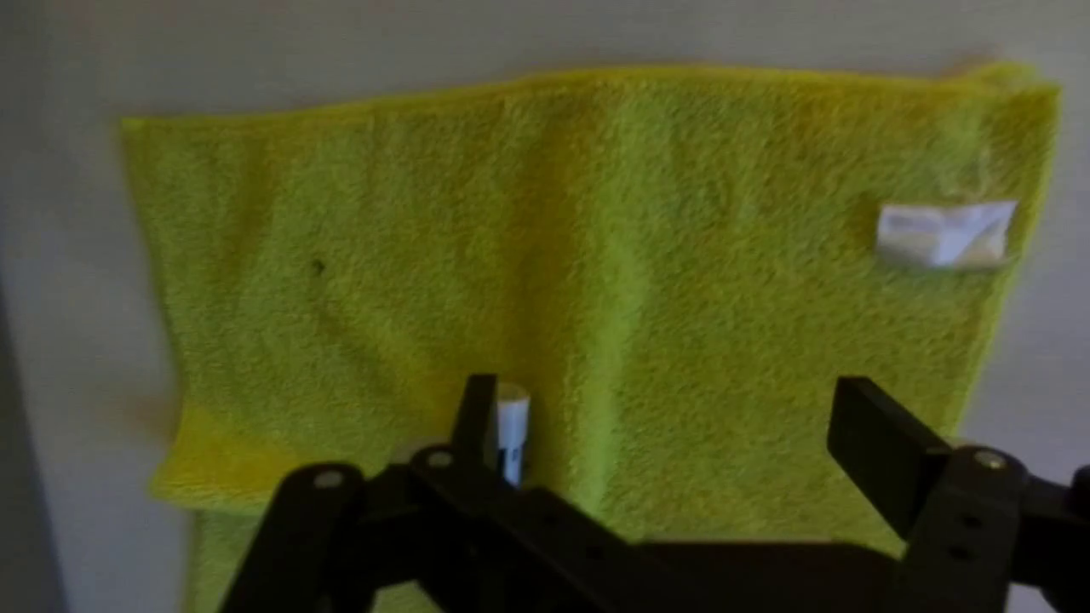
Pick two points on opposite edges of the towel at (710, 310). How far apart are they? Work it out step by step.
True size ≈ 31.0 cm
Edges: (176, 361), (1007, 283)
Apparent size = √((1007 - 176)² + (361 - 283)²) = 835 px
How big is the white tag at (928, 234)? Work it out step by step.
True size ≈ 3.7 cm
Edges: (877, 234), (1006, 234)
Apparent size = 1006 - 877 = 129 px
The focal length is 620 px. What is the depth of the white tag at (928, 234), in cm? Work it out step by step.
Depth = focal length · true size / apparent size = 620 · 3.7 / 129 = 17.8 cm
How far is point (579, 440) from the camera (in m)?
0.234
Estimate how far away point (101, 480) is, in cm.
29.8
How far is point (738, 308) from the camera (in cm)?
21.0
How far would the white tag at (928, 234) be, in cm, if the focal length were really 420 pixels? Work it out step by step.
Depth = focal length · true size / apparent size = 420 · 3.7 / 129 = 12.0 cm
